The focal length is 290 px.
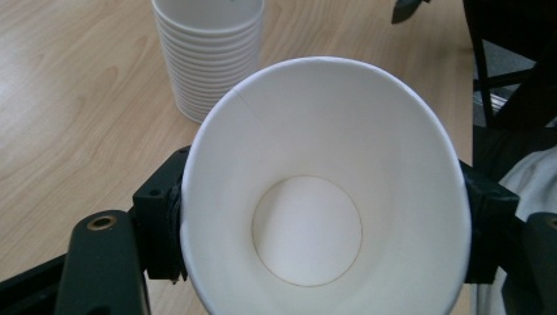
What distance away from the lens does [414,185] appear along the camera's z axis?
0.086 m

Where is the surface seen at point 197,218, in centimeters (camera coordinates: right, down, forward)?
(-2.2, 1.7, 7.8)

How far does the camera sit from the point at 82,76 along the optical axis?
10.09 inches

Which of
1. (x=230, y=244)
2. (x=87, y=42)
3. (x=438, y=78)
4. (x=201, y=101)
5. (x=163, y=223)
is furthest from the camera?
(x=438, y=78)

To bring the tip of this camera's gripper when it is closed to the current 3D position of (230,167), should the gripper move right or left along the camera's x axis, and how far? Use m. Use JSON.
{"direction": "left", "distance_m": 0.025}

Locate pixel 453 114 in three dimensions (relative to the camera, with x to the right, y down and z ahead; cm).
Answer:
(18.7, -4.6, 30.2)

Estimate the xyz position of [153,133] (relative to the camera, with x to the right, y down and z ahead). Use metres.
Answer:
(-0.105, -0.021, 0.239)

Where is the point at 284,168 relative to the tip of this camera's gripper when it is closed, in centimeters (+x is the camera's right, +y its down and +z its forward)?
(-0.7, -0.3, 1.4)

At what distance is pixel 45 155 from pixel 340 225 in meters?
0.227

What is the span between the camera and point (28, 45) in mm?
265

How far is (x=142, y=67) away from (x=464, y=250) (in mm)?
289

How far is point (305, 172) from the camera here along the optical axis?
5.29 inches

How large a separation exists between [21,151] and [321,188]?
23.0cm

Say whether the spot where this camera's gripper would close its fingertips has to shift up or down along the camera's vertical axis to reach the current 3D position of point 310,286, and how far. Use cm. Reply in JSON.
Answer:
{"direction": "down", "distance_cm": 4.4}

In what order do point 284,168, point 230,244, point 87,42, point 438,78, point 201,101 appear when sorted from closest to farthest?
1. point 230,244
2. point 284,168
3. point 201,101
4. point 87,42
5. point 438,78

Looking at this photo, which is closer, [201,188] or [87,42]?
[201,188]

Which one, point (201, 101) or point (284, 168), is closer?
point (284, 168)

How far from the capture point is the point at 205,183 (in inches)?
3.26

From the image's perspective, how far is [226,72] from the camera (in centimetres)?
20.3

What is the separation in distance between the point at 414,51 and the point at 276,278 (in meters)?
0.338

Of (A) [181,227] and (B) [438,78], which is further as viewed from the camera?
(B) [438,78]

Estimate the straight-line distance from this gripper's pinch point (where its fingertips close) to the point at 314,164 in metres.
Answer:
0.016

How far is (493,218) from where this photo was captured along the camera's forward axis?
2.75 inches

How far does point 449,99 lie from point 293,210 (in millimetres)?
274

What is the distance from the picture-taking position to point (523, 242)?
0.063 metres

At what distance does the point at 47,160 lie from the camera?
214mm

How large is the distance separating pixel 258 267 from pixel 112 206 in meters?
0.149
